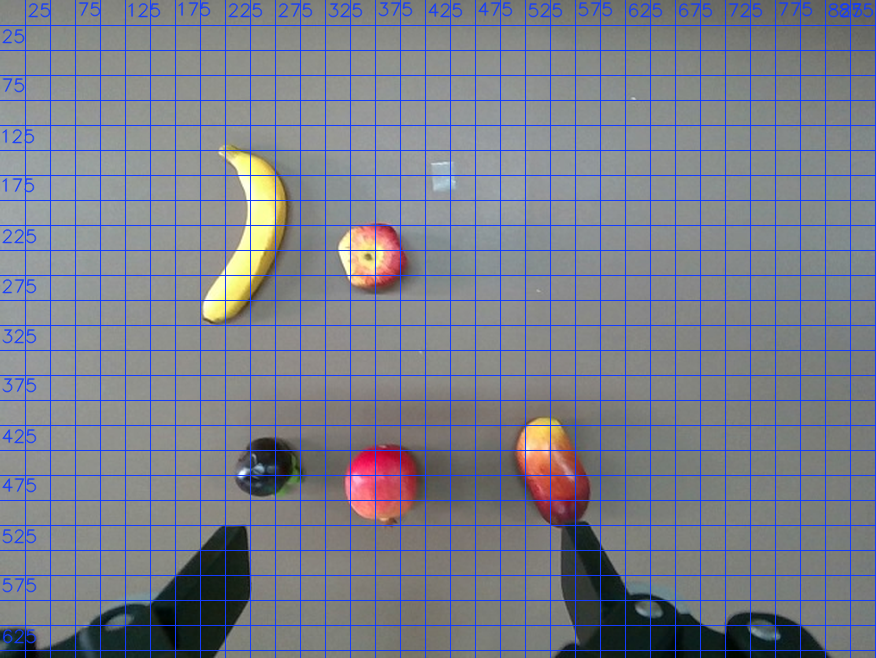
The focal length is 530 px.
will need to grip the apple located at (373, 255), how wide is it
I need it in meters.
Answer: 0.061
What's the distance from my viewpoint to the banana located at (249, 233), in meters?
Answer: 0.553
